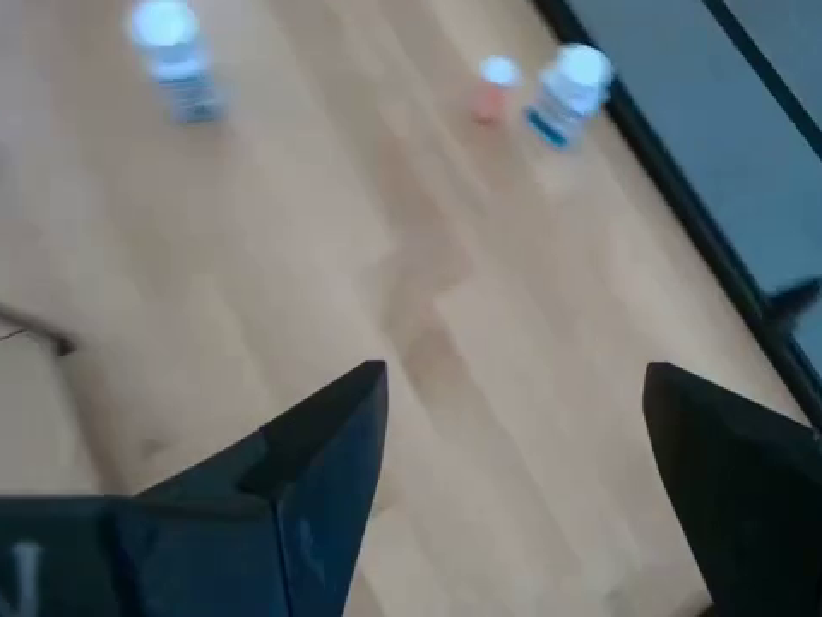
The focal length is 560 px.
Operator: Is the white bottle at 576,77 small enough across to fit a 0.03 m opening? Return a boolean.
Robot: False
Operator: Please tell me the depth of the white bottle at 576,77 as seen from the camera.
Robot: About 0.443 m.
